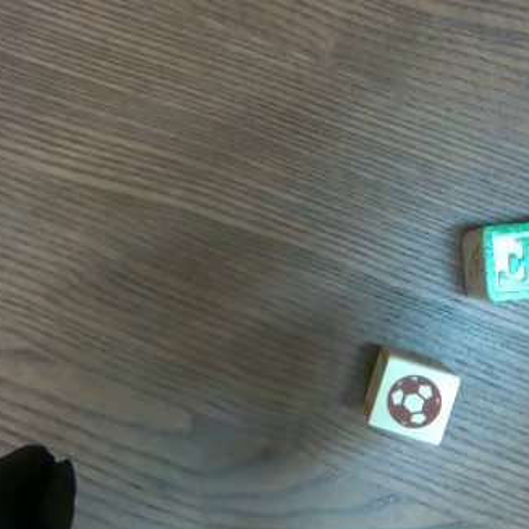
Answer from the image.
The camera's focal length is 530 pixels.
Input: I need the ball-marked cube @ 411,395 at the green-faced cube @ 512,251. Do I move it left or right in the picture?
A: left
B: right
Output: B
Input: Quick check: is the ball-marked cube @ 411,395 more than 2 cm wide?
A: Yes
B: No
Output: A
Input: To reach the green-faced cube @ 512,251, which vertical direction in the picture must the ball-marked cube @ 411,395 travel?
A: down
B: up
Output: B
